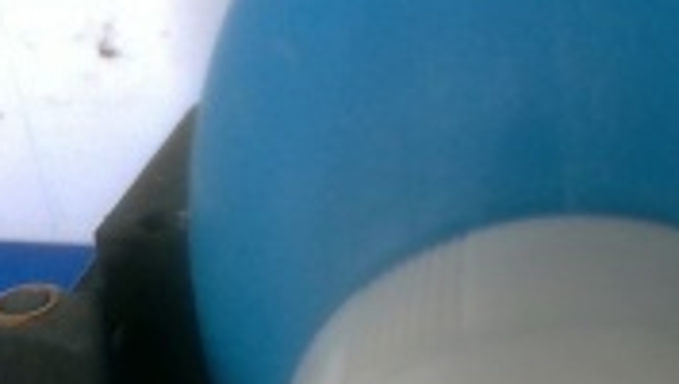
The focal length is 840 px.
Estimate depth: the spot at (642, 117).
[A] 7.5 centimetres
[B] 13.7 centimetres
[A] 7.5 centimetres
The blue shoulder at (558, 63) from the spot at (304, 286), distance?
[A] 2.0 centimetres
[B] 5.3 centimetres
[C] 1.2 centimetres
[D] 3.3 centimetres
[D] 3.3 centimetres
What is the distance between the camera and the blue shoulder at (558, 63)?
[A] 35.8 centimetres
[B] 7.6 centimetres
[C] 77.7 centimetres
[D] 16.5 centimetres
[B] 7.6 centimetres
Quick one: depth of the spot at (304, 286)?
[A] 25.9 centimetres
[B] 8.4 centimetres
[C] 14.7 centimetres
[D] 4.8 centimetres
[B] 8.4 centimetres
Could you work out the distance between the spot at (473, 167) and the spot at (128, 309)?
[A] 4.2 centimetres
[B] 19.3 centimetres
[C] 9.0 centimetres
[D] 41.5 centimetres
[A] 4.2 centimetres
